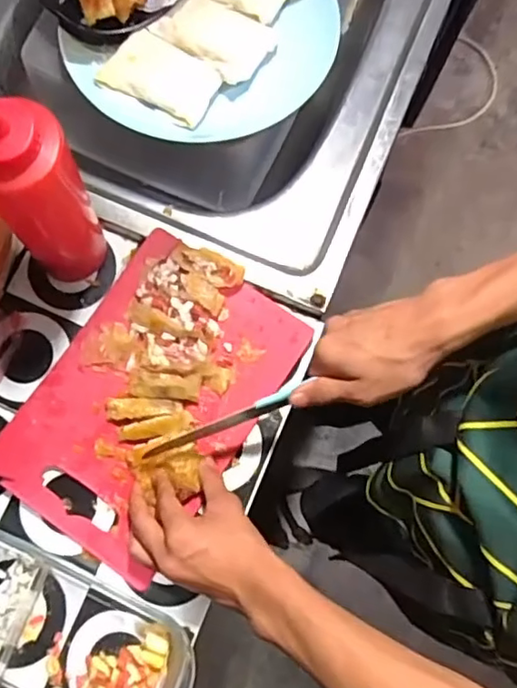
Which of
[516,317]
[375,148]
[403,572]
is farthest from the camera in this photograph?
[375,148]

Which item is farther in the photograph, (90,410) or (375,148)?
(375,148)

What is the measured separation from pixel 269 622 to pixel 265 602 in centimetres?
1.3

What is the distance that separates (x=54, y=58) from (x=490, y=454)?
52.1cm

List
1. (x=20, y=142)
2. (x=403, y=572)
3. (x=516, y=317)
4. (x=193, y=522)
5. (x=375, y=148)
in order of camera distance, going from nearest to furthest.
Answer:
(x=20, y=142) < (x=516, y=317) < (x=193, y=522) < (x=403, y=572) < (x=375, y=148)

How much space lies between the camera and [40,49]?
54.3 centimetres

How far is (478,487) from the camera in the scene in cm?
41.5

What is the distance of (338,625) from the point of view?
15.90 inches

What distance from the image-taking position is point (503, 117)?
1530 mm

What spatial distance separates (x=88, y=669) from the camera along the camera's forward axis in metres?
0.481

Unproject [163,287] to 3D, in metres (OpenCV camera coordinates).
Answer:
(-0.091, -0.054, 0.526)

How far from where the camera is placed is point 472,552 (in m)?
0.437

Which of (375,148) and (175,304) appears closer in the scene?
(175,304)

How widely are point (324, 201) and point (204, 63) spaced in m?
0.175

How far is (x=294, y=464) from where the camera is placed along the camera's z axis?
1299 mm

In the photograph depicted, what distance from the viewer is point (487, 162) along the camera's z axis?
149.3 cm

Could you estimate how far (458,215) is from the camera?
1.438 metres

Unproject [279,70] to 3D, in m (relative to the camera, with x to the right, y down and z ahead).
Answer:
(0.016, -0.265, 0.552)

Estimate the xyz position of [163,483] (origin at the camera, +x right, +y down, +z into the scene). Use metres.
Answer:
(-0.084, 0.117, 0.491)

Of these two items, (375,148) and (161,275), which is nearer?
(161,275)

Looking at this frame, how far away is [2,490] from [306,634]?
0.284 m

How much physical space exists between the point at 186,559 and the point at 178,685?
0.104m
